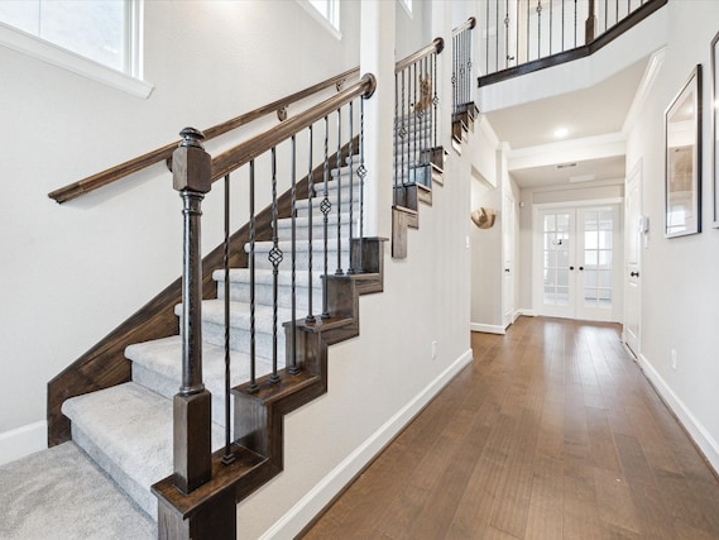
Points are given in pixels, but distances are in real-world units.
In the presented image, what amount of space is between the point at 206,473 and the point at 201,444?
0.10 metres

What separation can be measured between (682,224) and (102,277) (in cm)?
341

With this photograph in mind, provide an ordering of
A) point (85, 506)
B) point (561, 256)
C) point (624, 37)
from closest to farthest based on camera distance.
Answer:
point (85, 506) → point (624, 37) → point (561, 256)

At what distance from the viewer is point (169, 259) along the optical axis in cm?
203

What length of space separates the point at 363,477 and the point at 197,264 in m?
1.28

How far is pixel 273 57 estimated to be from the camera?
8.89ft

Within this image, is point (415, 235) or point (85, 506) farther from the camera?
point (415, 235)

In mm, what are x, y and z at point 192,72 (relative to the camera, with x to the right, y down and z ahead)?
(-1050, -1239, 2134)

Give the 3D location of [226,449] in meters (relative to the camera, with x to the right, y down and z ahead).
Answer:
(-0.42, 0.56, 1.07)

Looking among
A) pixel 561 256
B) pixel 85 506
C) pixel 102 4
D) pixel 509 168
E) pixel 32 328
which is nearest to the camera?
pixel 85 506

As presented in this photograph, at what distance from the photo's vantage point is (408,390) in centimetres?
216

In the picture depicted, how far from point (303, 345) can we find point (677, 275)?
8.40 ft

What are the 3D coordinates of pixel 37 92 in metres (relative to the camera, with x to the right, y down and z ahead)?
(-1.44, -0.79, 1.50)

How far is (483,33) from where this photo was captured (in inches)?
169

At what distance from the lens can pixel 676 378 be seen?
2.32 m

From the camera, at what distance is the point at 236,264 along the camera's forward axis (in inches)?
98.2

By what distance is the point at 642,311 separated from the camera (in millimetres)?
3296

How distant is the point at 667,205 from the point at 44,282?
384cm

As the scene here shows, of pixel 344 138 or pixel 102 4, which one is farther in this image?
pixel 344 138

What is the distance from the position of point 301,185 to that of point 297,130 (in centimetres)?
178

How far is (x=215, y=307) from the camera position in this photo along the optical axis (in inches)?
77.4

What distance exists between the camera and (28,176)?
148 centimetres
